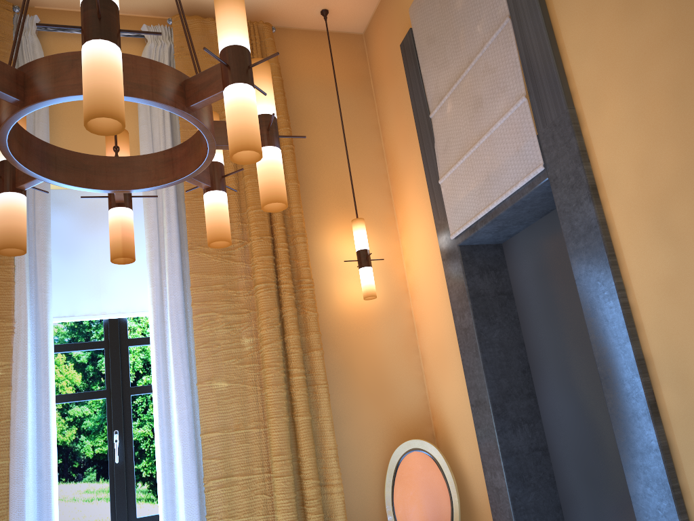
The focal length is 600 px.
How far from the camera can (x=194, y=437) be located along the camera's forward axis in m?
3.31

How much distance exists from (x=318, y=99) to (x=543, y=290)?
7.24 feet

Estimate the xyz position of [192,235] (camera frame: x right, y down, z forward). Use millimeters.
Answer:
(-936, -226, 3633)

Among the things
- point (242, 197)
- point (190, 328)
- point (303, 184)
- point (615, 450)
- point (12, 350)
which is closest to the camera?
point (615, 450)

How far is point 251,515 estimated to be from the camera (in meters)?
3.28

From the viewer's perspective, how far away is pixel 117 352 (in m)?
3.67

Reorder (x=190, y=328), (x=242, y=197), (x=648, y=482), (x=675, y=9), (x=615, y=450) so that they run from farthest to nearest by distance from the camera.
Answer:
(x=242, y=197) → (x=190, y=328) → (x=615, y=450) → (x=648, y=482) → (x=675, y=9)

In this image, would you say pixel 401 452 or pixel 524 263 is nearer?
pixel 524 263

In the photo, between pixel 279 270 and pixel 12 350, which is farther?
pixel 279 270

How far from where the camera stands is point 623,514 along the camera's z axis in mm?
2695

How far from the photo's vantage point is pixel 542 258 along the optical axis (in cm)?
315

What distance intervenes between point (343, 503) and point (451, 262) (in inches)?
58.8

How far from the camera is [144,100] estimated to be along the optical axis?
5.28ft

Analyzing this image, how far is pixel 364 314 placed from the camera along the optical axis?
13.1ft

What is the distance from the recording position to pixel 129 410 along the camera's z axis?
11.8 ft

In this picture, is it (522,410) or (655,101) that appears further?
(522,410)

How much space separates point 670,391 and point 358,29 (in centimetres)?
355

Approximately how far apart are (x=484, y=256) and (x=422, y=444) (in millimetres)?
1183

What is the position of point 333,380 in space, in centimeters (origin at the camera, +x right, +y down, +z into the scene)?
(-8, 68, 378)

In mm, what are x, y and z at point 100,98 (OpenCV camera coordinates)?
(-542, -383, 1322)

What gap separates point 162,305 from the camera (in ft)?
11.6

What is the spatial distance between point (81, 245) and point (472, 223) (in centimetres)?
241

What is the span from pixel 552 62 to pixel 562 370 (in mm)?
1484
